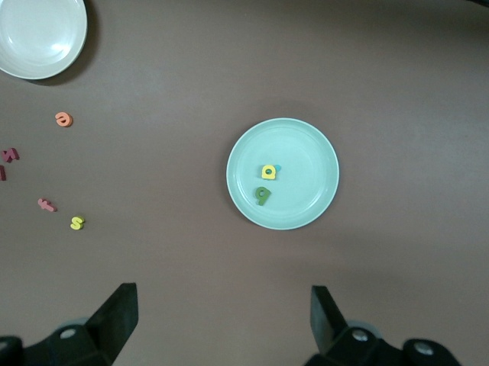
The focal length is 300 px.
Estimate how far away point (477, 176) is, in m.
0.541
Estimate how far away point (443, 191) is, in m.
0.545
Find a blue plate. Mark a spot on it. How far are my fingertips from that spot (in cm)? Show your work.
Where the fingertips would meet: at (226, 291), depth ≈ 16.4 cm
Blue plate: at (287, 144), depth ≈ 53.3 cm
Forward = object depth − fingertip depth = 53.3 − 16.4 = 36.9 cm
Right of the fingertips ≈ 8.5 cm
Down from the fingertips ≈ -13.1 cm
Total distance = √(forward² + right² + down²) = √(36.9² + 8.5² + (-13.1)²) = 40.1 cm
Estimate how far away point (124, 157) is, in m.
0.550
